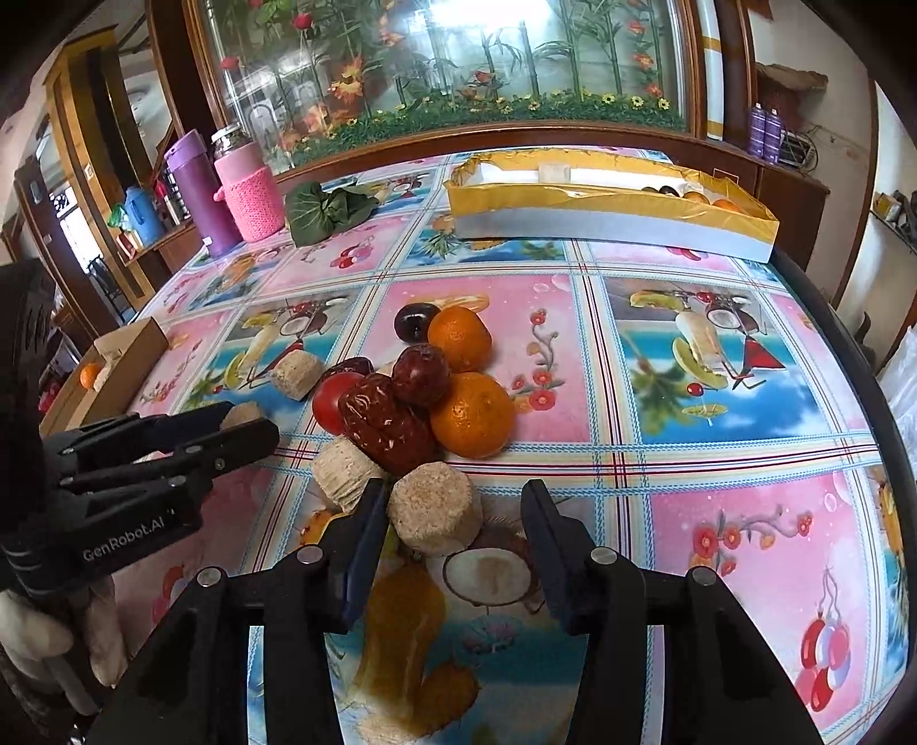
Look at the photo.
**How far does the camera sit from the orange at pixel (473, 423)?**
Its depth is about 5.0 inches.

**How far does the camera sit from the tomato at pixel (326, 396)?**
Its depth is about 5.8 inches.

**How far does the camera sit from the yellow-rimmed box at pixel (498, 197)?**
Its depth is about 9.1 inches.

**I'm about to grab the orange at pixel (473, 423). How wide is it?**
It measures about 1.2 inches.

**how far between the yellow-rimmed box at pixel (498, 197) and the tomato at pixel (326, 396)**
My estimate is 7.5 inches.

